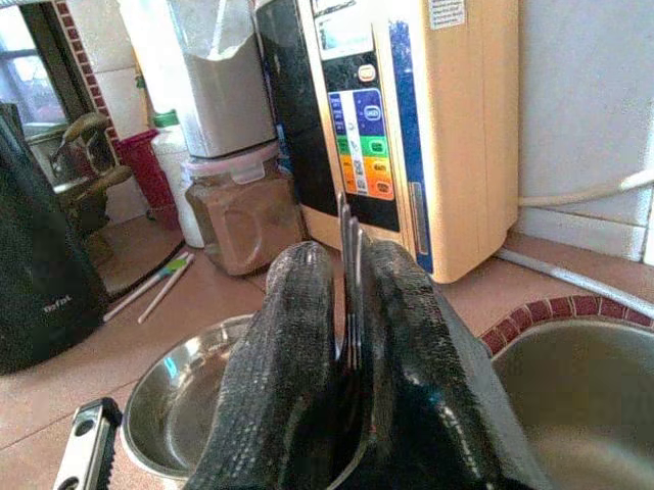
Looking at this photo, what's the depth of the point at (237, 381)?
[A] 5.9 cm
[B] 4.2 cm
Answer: [A] 5.9 cm
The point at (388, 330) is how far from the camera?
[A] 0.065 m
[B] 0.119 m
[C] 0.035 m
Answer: [A] 0.065 m
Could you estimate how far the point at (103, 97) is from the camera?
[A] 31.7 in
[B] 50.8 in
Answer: [A] 31.7 in
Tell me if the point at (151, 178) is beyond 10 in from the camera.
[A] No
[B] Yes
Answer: [B] Yes
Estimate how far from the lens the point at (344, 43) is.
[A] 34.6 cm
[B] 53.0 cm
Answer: [A] 34.6 cm
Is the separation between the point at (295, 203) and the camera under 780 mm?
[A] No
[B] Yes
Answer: [B] Yes
